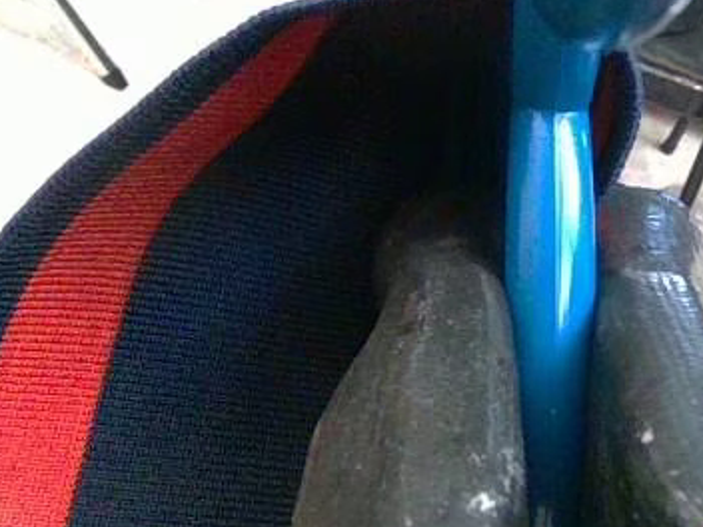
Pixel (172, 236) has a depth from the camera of 97 millimeters.
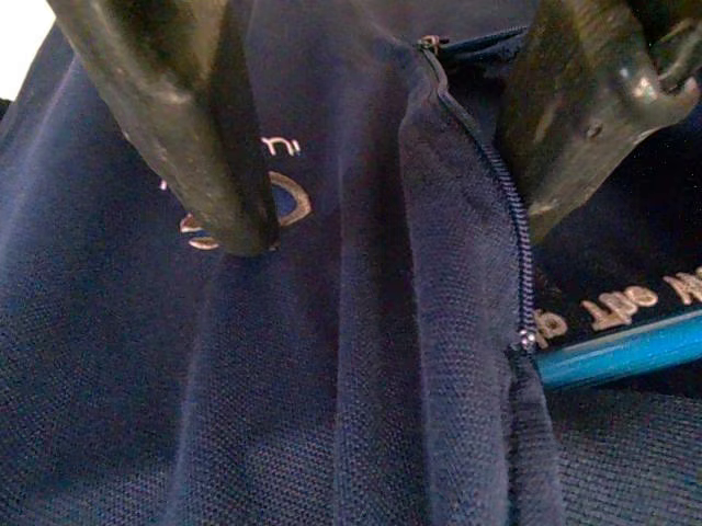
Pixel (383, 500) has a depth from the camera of 70 millimeters.
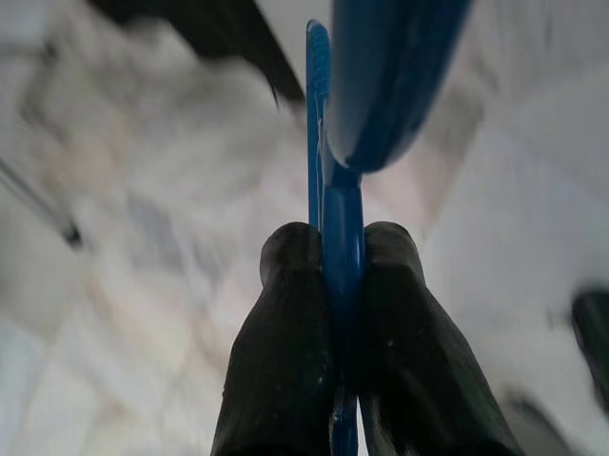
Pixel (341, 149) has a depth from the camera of 72 millimeters.
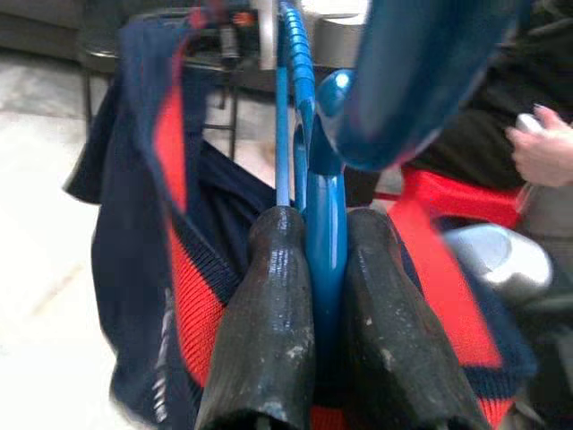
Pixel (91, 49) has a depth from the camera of 769 millimeters.
